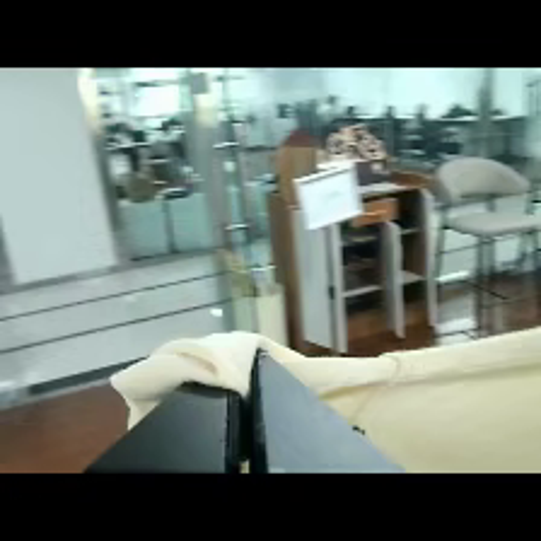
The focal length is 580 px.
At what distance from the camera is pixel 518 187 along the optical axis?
10.032ft
